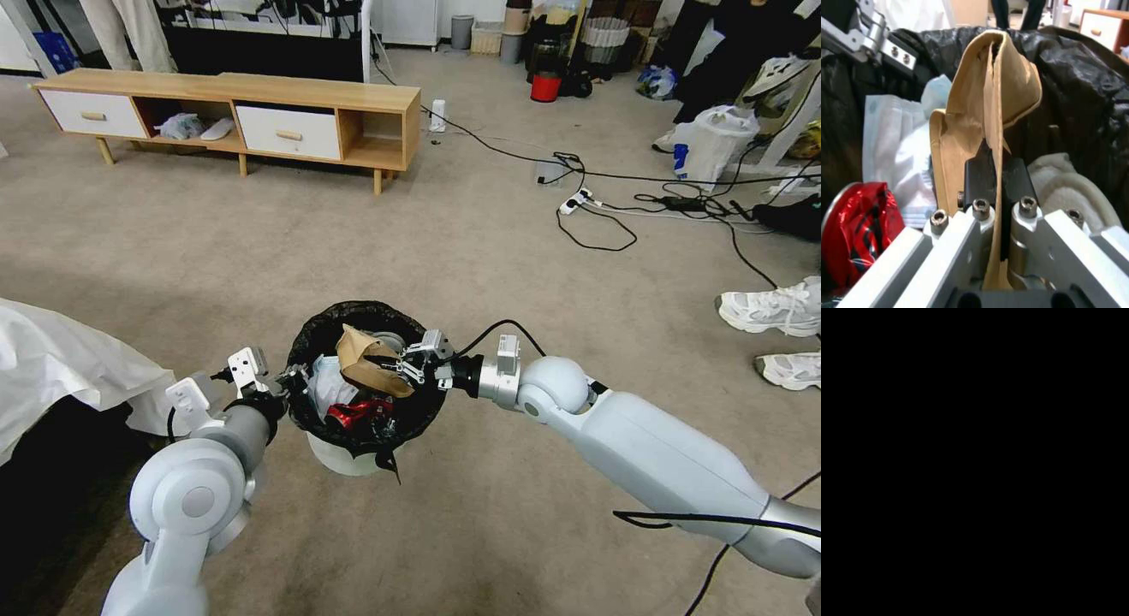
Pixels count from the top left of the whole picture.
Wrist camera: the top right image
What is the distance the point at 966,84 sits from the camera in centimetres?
14.6

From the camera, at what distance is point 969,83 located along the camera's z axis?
5.73 inches

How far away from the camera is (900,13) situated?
0.500 meters

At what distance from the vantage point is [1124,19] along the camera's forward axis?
1.576m

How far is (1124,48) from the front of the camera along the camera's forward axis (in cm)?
159.3

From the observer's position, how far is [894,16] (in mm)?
496

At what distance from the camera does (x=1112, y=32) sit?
5.378ft

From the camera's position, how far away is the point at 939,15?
23.16 inches
